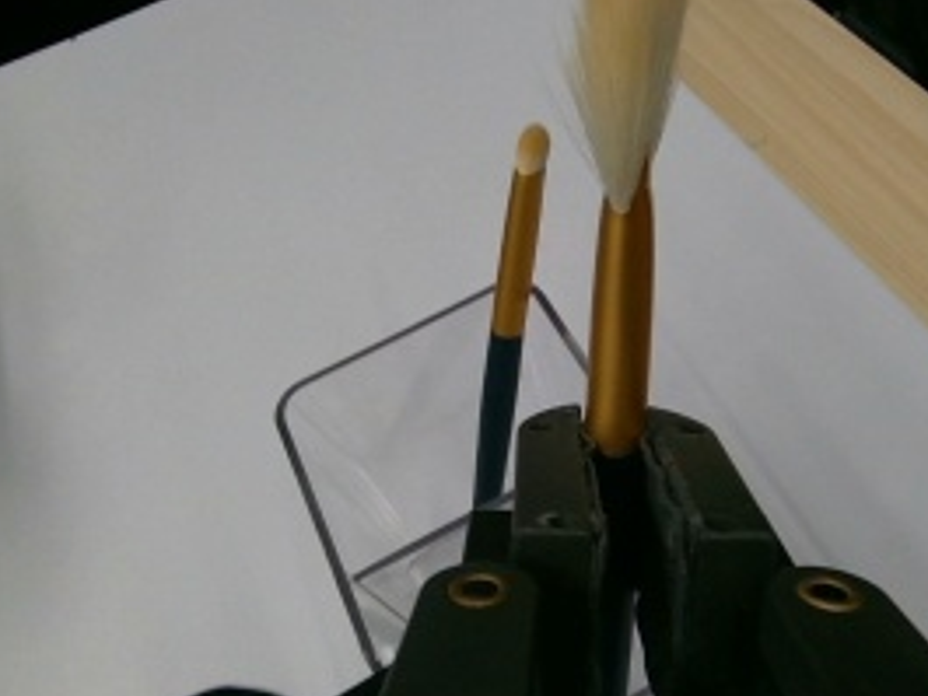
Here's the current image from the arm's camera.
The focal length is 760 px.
With 12 o'clock as straight ahead, which is closer to the direction of the gold ferrule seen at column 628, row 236 for a viewer at the camera looking where it looks: 3 o'clock or 9 o'clock? Answer: 3 o'clock
Were the gold ferrule exchanged with an item placed at the very middle of the picture, in which direction, right or left, would the gold ferrule be carried? Answer: left
